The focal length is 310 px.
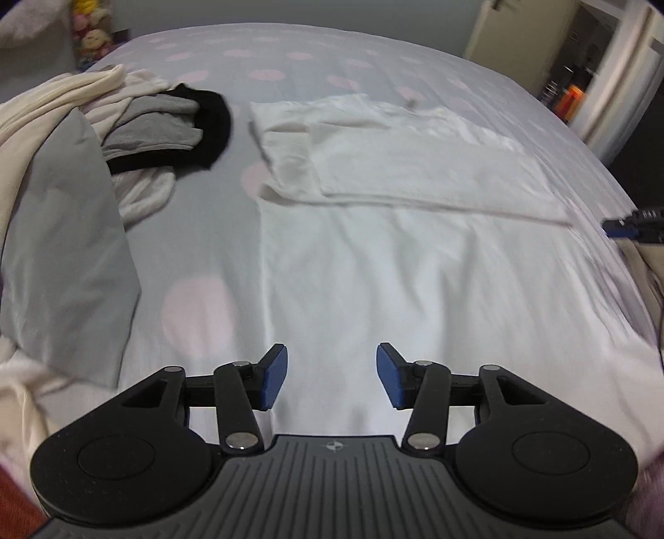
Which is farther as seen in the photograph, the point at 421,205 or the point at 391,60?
the point at 391,60

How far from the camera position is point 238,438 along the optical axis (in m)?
0.061

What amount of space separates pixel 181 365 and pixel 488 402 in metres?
0.199

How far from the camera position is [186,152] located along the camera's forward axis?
0.292 m

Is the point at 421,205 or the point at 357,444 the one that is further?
the point at 421,205

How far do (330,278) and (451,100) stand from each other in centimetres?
60.6

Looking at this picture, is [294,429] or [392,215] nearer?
[294,429]

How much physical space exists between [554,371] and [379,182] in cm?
27.9

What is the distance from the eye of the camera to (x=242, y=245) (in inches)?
10.44

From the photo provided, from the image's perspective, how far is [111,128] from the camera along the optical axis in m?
0.233

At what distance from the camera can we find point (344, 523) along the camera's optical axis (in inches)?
1.55

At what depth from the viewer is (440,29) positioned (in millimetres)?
1399

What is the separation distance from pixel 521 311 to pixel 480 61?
2.117 metres

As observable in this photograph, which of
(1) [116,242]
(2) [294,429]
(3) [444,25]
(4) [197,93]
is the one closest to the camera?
(2) [294,429]

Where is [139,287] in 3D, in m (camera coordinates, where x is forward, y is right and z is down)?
(0.219, -0.160, 0.009)

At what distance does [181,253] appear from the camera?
0.249 metres

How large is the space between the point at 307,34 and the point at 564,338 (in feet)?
3.503

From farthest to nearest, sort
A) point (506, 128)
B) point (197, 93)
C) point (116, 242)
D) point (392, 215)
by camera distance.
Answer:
point (506, 128) → point (197, 93) → point (392, 215) → point (116, 242)

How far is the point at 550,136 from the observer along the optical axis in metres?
0.686

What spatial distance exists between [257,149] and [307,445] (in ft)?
1.181

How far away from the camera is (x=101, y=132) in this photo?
0.218m

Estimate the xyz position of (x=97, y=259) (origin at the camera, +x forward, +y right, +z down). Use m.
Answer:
(0.203, -0.197, -0.015)

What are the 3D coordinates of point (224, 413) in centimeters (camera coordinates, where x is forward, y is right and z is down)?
(7.1, -2.8, 3.5)
